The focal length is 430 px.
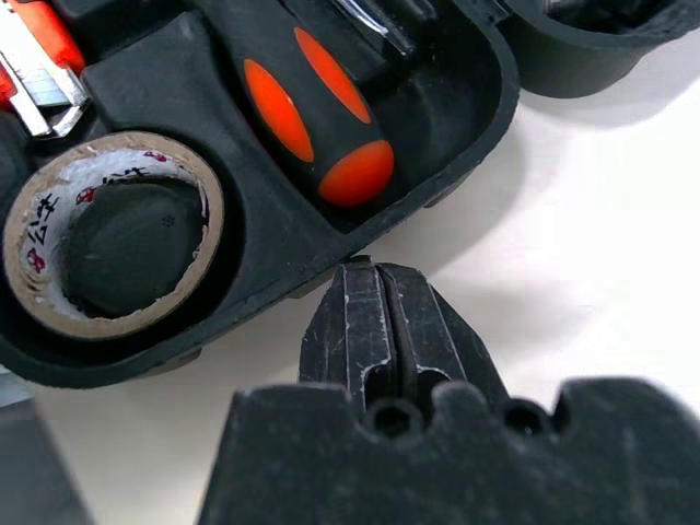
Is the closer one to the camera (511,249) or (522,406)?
(522,406)

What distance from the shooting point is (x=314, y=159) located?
0.120 metres

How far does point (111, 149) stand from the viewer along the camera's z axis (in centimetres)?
12.5

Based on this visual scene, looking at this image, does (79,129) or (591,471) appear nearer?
(591,471)

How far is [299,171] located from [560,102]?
3.63 inches

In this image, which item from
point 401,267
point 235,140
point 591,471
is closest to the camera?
point 591,471

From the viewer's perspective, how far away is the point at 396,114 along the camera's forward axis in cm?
14.4

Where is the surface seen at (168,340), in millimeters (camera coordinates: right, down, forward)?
(-41, 19, 101)

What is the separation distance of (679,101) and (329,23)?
0.118m

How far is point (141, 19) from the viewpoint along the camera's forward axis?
144 millimetres

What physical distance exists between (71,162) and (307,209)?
6.9 cm

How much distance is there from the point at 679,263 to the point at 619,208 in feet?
0.075

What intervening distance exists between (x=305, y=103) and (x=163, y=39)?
5.5cm

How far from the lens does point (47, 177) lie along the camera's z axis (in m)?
0.121

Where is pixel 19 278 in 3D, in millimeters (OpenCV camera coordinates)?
(-87, 5, 114)

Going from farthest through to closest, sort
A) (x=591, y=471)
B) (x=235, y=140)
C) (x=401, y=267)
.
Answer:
1. (x=235, y=140)
2. (x=401, y=267)
3. (x=591, y=471)

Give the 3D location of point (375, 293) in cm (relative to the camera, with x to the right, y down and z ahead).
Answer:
(0.6, 0.6, 8.4)

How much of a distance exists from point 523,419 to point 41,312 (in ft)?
0.385

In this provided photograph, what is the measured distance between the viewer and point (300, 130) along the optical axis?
0.120 meters

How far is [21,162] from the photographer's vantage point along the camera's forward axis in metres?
0.131

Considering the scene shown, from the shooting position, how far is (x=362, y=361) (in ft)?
0.217

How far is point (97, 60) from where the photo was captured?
14.8 cm

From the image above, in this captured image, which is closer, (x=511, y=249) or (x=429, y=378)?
(x=429, y=378)
